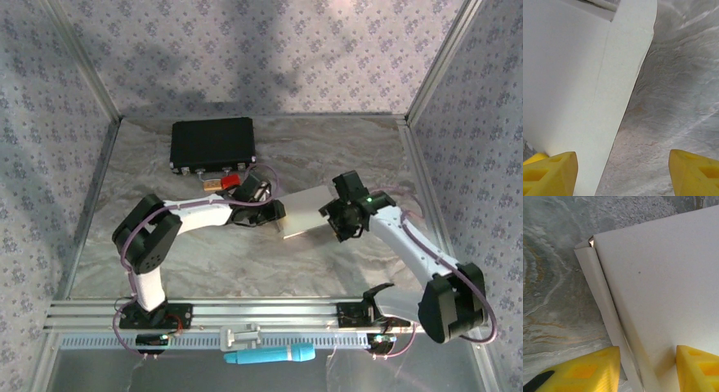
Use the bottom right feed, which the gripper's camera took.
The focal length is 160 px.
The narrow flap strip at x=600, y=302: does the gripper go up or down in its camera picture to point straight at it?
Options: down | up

up

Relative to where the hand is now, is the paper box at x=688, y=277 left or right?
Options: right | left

right

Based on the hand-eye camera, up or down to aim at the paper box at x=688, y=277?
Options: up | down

up

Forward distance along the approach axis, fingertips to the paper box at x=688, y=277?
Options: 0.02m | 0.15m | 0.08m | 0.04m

0.04m

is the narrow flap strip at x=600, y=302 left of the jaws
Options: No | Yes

Yes

